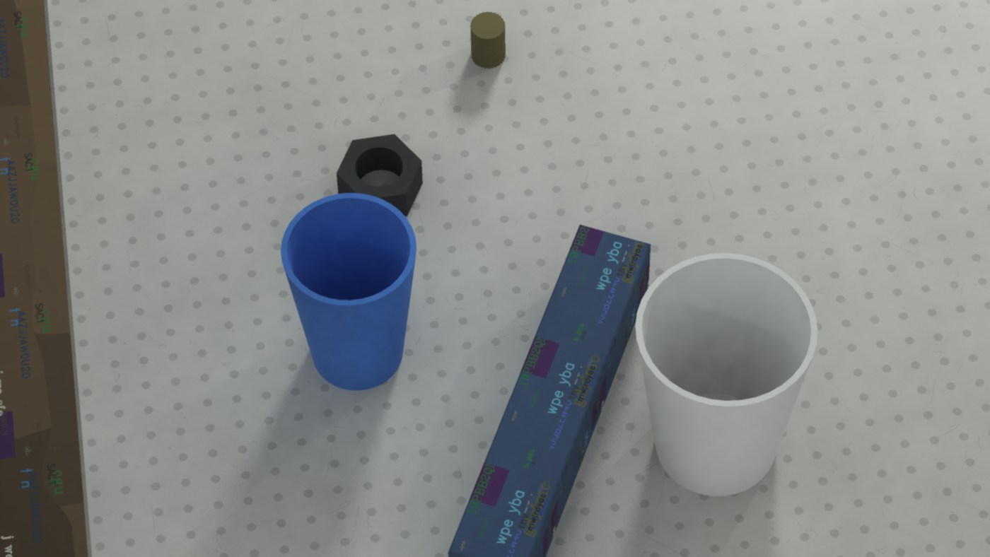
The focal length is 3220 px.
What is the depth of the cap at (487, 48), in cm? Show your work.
Real size ≈ 3.0 cm
Opposite edges: (487, 12), (487, 68)
Size in the image = 68 - 12 = 56 px
Depth = focal length × real size / size in the image = 3220 × 3.0 / 56 = 172.5 cm
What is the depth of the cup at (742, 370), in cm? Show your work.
Real size ≈ 8.0 cm
Opposite edges: (645, 387), (812, 358)
Size in the image = √((812 - 645)² + (387 - 358)²) = 169 px
Depth = focal length × real size / size in the image = 3220 × 8.0 / 169 = 152.4 cm
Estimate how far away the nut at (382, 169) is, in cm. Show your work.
Real size ≈ 4.3 cm
Opposite edges: (344, 156), (422, 183)
Size in the image = √((422 - 344)² + (183 - 156)²) = 83 px
Depth = focal length × real size / size in the image = 3220 × 4.3 / 83 = 166.8 cm
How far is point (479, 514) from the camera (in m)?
1.522
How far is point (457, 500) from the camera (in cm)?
157.4
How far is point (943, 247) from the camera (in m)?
1.653
